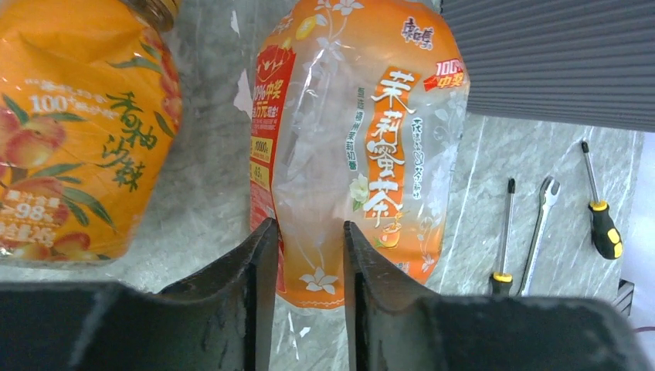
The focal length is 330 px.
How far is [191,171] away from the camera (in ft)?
0.576

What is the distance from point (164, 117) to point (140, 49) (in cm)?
2.5

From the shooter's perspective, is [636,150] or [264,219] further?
[636,150]

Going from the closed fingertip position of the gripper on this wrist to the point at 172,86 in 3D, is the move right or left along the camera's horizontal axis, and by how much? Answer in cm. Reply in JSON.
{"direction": "left", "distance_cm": 5.5}

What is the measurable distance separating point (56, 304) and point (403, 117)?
127mm

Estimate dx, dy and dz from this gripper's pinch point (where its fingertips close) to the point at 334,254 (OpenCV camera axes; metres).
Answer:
(0.009, 0.010, -0.013)

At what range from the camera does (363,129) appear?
0.135m

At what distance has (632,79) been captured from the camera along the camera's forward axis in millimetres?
160

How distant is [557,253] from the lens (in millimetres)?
422

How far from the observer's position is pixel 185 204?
17.7cm

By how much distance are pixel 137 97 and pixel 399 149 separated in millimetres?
102

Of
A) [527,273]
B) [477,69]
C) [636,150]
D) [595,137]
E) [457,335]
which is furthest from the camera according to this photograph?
[636,150]

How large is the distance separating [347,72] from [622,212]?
0.598 metres

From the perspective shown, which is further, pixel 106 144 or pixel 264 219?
pixel 264 219

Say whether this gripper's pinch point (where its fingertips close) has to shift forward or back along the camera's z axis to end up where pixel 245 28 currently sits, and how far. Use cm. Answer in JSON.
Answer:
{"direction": "forward", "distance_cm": 2.5}

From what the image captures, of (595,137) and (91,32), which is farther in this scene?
(595,137)

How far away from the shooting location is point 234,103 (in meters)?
0.180

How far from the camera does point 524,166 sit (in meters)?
0.340

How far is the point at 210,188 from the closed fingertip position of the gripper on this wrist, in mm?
68

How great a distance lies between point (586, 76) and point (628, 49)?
0.073ft

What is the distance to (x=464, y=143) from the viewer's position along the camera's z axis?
28.4cm

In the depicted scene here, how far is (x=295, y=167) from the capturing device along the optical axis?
130mm

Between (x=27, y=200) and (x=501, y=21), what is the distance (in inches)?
9.59

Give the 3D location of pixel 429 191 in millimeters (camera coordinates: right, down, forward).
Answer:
(46, 2, 148)

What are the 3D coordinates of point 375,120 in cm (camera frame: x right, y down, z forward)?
(2.0, -2.7, 13.6)

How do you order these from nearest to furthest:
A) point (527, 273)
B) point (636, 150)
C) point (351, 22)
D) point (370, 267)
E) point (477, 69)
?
point (370, 267) → point (351, 22) → point (477, 69) → point (527, 273) → point (636, 150)

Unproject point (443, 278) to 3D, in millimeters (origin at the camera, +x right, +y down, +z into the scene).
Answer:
(109, 84, 308)
